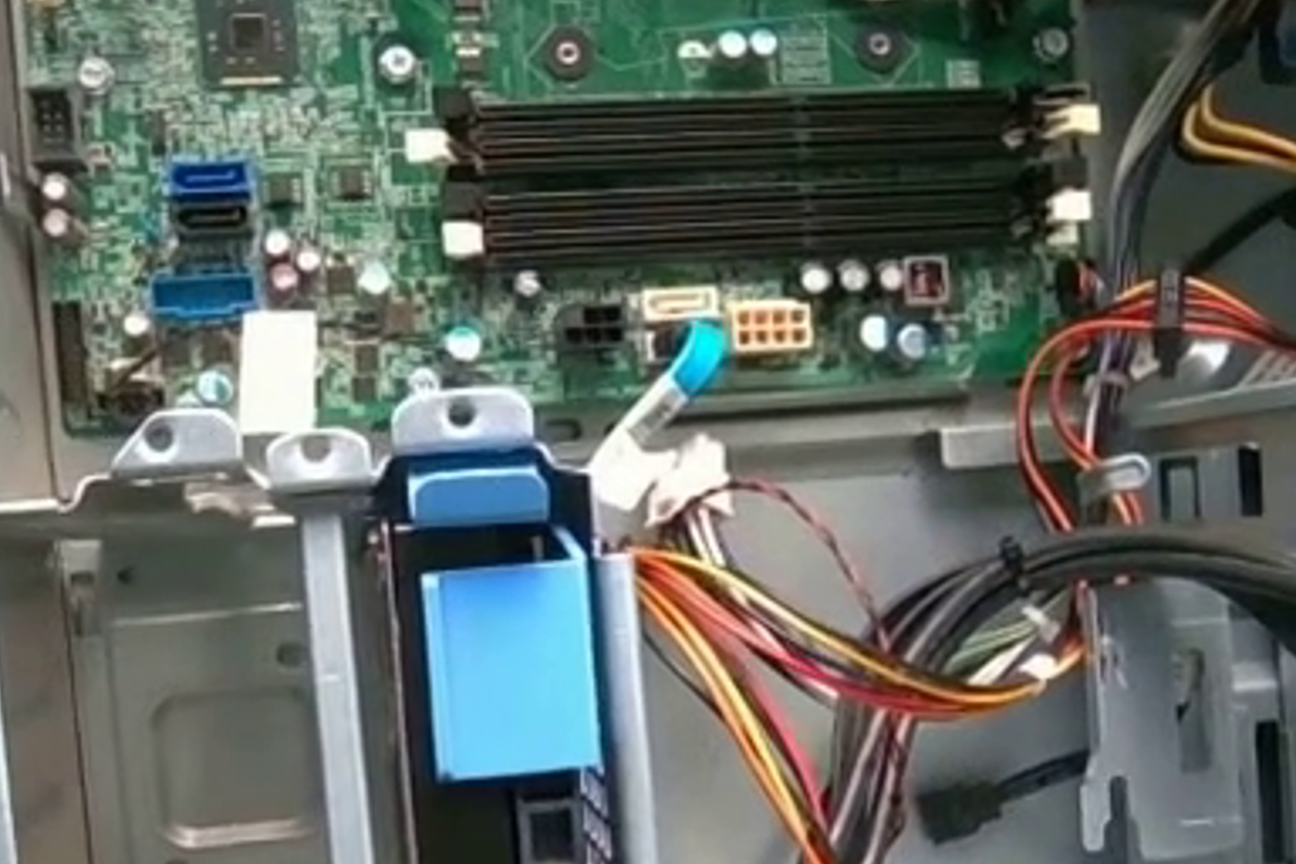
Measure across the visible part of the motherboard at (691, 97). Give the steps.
Real size ≈ 23.2 cm
Endpoints: (25, 97), (1064, 97)
Apparent size = 1064 − 25 = 1039 px
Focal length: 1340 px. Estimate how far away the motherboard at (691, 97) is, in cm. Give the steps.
Distance from the camera = focal length × real size ÷ apparent size = 1340 × 23.2 ÷ 1039 = 29.9 cm
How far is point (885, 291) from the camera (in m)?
0.311
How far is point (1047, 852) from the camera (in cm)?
34.2
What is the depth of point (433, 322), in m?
0.300
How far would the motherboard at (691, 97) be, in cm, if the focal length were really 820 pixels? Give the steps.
Distance from the camera = focal length × real size ÷ apparent size = 820 × 23.2 ÷ 1039 = 18.3 cm
